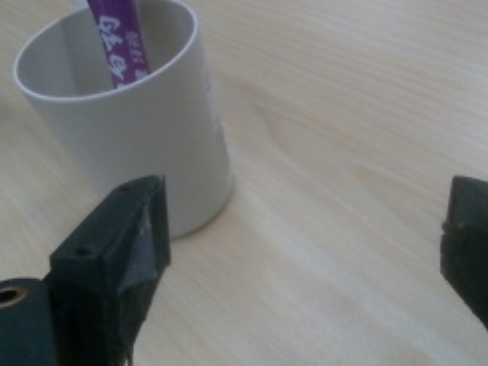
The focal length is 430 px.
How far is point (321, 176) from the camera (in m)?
0.241
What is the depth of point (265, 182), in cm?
24.3
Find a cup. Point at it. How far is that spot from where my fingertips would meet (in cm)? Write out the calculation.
Where the fingertips would meet: pixel (300, 198), depth ≈ 11.2 cm
Cup: pixel (134, 134), depth ≈ 17.0 cm
Forward = object depth - fingertip depth = 17.0 - 11.2 = 5.8 cm
Right of the fingertips ≈ -6.1 cm
Down from the fingertips ≈ -2.2 cm
Total distance = √(forward² + right² + down²) = √(5.8² + (-6.1)² + (-2.2)²) = 8.7 cm
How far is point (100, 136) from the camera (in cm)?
16.9
